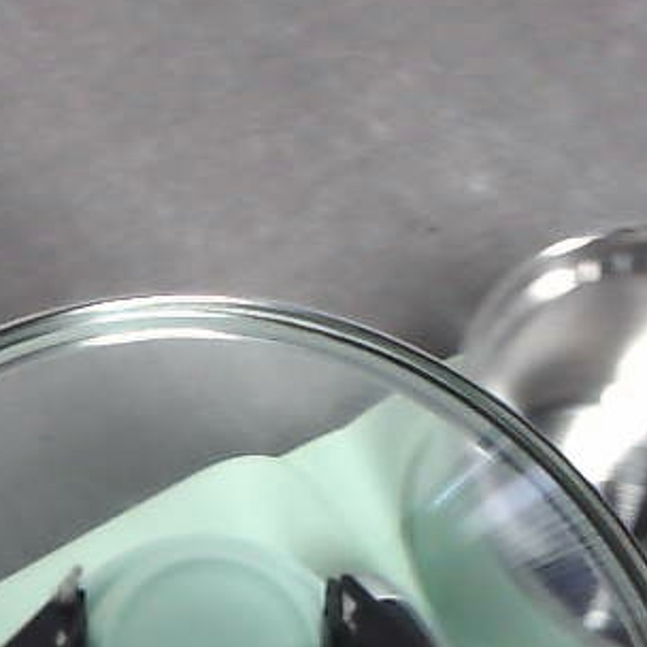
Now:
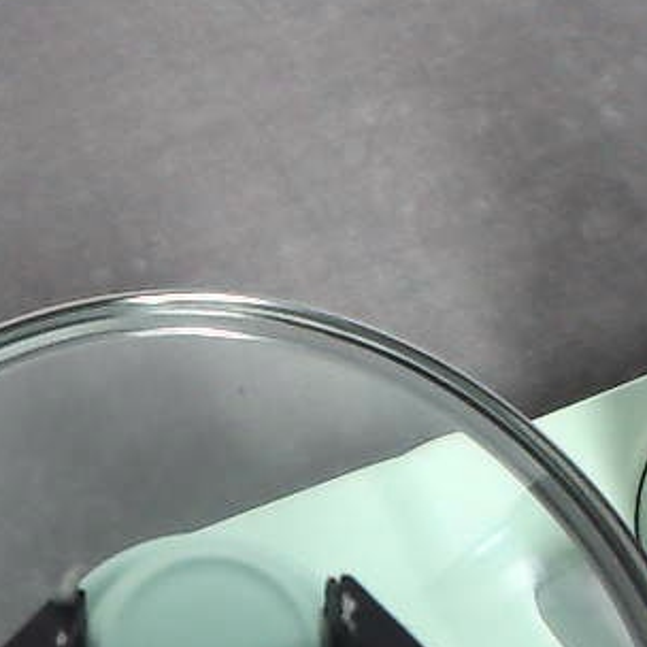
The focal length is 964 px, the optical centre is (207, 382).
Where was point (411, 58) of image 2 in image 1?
[186, 93]
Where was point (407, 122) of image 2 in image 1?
[186, 156]
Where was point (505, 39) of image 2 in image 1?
[274, 66]
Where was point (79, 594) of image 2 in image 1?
on the gripper
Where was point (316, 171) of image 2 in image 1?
[100, 215]
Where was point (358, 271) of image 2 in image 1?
hidden
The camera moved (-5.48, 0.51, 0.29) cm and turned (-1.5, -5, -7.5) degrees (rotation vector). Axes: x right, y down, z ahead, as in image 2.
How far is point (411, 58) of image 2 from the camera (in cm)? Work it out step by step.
Match in image 1: (186, 93)
Lens distortion: small
With the camera's turn undone = (186, 93) rotated by (1.5, 5, 7.5) degrees = (310, 69)
Shift in x = 310 - 411 = -101 px
Pixels from centre = 310 - 207 = 103 px
Depth = (focal length × move right - pixels from centre × move ahead) / shift = (964 × (-5.48) - 103 × 0.29) / (-101) = (-5282.72 - 29.87) / (-101) = -5312.59 / (-101) = 52.6 cm
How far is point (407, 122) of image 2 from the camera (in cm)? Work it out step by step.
Match in image 1: (186, 156)
Lens distortion: small
With the camera's turn undone = (186, 156) rotated by (1.5, 5, 7.5) degrees = (302, 133)
Shift in x = 302 - 407 = -105 px
Pixels from centre = 302 - 207 = 95 px
Depth = (focal length × move right - pixels from centre × move ahead) / shift = (964 × (-5.48) - 95 × 0.29) / (-105) = (-5282.72 - 27.55) / (-105) = -5310.27 / (-105) = 50.6 cm
